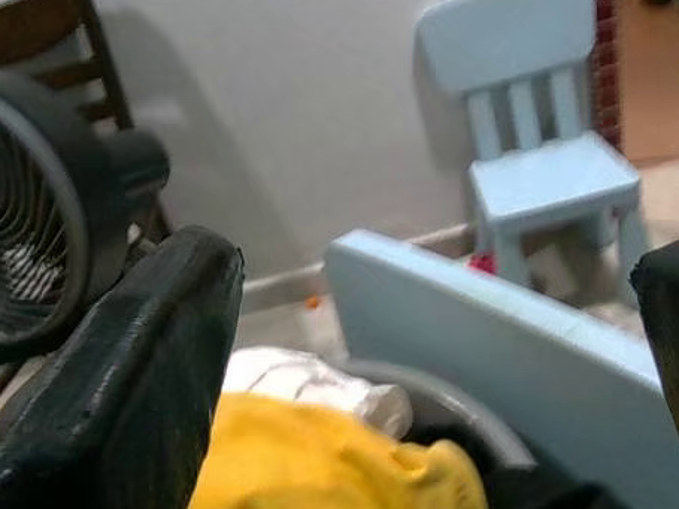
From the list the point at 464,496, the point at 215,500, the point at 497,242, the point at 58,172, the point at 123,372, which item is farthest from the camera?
the point at 497,242

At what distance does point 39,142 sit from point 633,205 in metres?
0.999

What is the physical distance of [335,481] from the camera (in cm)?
27.5

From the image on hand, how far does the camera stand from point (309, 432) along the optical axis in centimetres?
30.4

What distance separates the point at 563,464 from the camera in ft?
1.203

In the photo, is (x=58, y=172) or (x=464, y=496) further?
(x=58, y=172)

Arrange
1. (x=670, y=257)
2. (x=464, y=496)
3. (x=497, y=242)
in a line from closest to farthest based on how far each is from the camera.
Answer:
1. (x=670, y=257)
2. (x=464, y=496)
3. (x=497, y=242)

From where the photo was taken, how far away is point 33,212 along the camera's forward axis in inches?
22.90

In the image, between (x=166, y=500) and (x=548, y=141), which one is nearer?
(x=166, y=500)

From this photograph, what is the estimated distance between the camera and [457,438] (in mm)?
401

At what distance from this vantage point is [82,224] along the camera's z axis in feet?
1.924

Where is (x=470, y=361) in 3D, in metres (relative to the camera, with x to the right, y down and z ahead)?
(0.091, 0.074, 0.417)

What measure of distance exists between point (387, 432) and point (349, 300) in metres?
0.168

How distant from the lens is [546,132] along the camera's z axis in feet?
4.432

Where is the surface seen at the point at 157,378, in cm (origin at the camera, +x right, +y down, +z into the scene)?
(-2.0, 1.4, 7.0)

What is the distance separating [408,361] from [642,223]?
2.784 feet

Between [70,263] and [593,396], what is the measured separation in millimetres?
480

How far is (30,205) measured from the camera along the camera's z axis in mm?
579

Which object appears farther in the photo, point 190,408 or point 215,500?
point 215,500

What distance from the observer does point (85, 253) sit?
1.962ft

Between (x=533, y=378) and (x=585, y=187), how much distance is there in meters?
0.874

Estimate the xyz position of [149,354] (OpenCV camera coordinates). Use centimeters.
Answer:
(-2.1, 1.1, 6.8)

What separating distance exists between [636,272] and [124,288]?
8.1 centimetres
